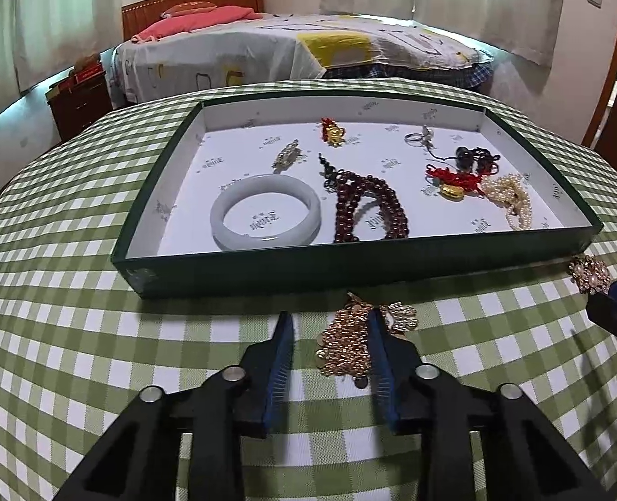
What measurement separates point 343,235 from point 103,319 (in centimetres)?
15.0

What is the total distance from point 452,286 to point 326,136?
0.171 m

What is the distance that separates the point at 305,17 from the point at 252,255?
1941mm

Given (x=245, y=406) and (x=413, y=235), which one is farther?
(x=413, y=235)

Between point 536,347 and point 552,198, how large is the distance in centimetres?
16.2

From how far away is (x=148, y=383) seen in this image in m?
0.109

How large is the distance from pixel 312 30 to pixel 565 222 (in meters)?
0.675

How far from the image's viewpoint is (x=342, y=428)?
9.9 centimetres

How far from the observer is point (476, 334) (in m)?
0.124

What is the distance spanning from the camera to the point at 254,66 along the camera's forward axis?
54.4 centimetres

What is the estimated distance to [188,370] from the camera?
11.5cm

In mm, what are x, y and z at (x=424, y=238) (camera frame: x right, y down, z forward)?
(51, -5, 118)

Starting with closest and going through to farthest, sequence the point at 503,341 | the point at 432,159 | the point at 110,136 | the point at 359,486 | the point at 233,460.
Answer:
the point at 233,460, the point at 359,486, the point at 503,341, the point at 432,159, the point at 110,136

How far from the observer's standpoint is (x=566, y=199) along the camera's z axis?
17.0 cm

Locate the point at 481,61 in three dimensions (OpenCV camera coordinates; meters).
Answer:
(0.902, -1.024, 1.052)

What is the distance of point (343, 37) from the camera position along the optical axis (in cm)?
49.4

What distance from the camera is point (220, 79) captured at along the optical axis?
0.645m

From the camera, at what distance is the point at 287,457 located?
3.59 inches

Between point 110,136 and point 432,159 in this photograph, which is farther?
point 110,136

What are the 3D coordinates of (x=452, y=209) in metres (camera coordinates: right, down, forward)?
(0.104, -0.030, 0.185)

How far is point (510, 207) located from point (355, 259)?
15.5 cm

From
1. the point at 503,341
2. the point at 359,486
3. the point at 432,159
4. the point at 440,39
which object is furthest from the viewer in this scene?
the point at 440,39

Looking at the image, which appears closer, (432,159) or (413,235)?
(413,235)
